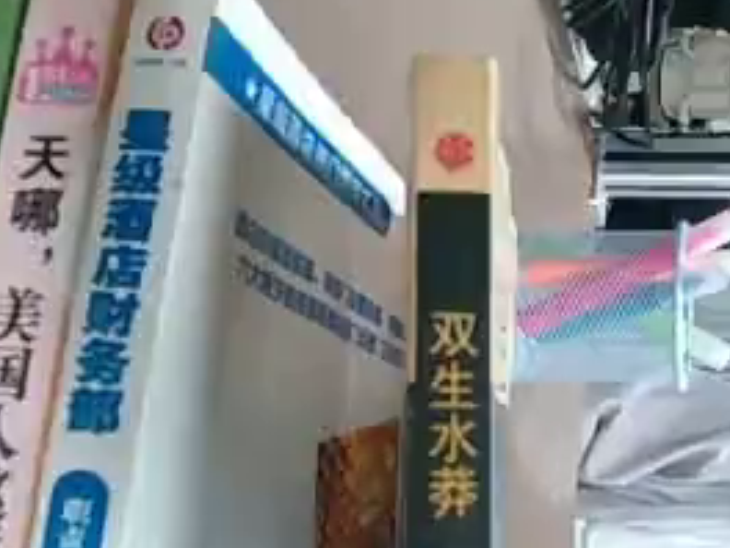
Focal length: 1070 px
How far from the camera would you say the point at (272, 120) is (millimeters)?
roughly 193 millimeters
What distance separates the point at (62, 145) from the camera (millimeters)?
roughly 174 millimeters
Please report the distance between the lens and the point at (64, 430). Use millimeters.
roughly 161 millimeters
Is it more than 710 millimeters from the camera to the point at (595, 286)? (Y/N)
N
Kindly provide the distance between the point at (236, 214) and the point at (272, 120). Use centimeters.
roughly 2.1 centimeters
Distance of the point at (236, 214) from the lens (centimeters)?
roughly 18.2 centimeters
